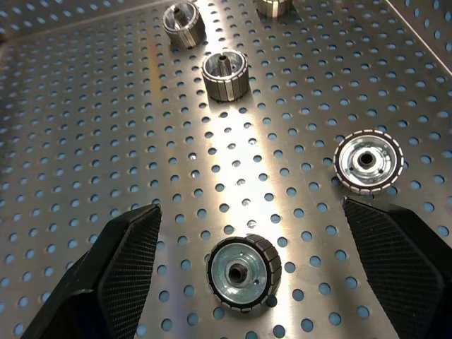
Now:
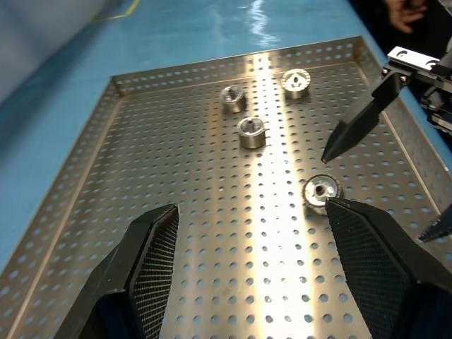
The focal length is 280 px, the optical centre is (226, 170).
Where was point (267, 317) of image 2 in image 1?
out of view
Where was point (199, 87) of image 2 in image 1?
[126, 14]
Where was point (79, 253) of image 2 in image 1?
out of view
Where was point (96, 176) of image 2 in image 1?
out of view
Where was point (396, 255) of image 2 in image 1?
on the gripper
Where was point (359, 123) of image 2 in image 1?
moved
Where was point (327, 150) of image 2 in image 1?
moved
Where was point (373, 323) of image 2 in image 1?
on the gripper
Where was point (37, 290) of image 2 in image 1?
out of view
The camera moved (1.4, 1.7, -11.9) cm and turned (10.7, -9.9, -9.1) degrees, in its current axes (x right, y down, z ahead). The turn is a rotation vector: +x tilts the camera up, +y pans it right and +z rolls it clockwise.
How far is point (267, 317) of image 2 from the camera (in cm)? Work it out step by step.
Match in image 1: out of view, so can't triangulate
Depth by eye ≈ 22.0 cm
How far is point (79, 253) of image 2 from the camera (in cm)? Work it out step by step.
Match in image 1: out of view, so can't triangulate
Depth by eye ≈ 28.9 cm
